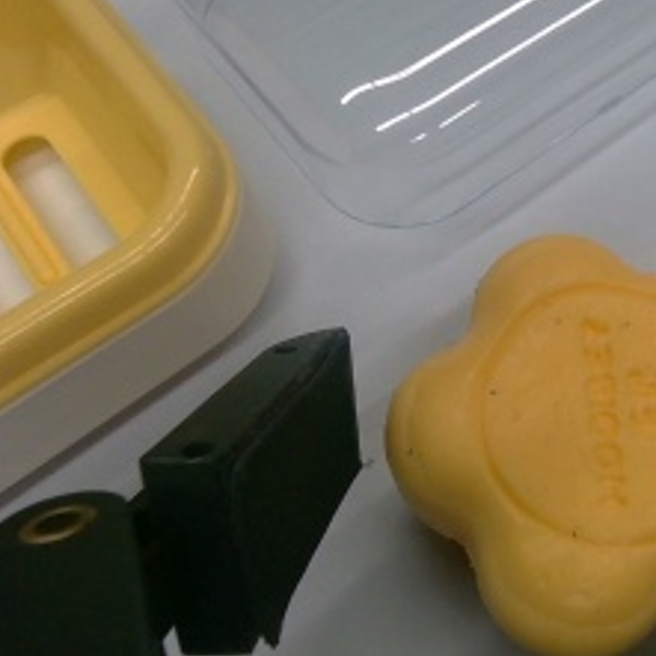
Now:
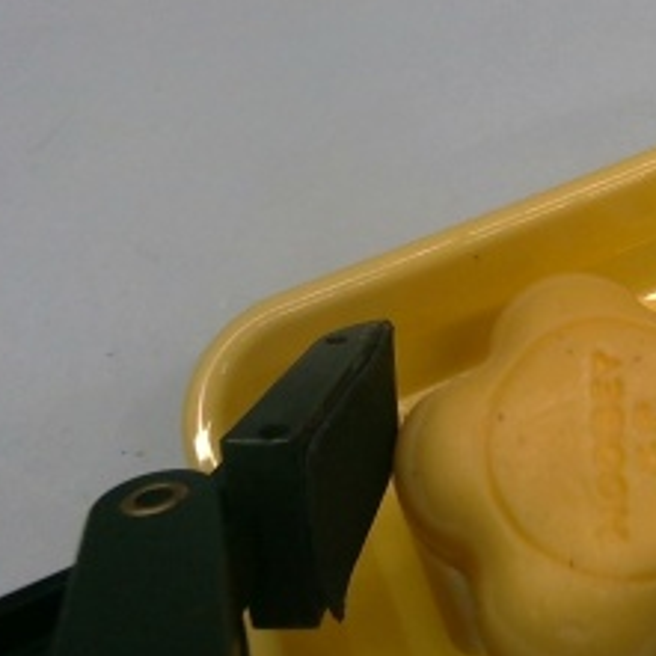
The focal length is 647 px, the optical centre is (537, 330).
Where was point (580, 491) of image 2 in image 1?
moved
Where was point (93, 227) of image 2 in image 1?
out of view
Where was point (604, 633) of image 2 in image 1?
moved
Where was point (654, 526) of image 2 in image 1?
moved
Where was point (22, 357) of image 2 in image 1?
out of view
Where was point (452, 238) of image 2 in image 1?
out of view
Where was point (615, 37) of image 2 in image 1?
out of view
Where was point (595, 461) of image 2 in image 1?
moved
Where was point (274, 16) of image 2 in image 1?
out of view
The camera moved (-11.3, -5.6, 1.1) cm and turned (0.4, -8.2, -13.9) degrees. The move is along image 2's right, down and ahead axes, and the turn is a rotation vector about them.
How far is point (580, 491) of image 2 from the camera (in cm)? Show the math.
In image 1: it moved, so can't triangulate
Depth ≈ 8.8 cm
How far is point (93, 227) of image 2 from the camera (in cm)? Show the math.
In image 1: out of view, so can't triangulate
Depth ≈ 16.2 cm
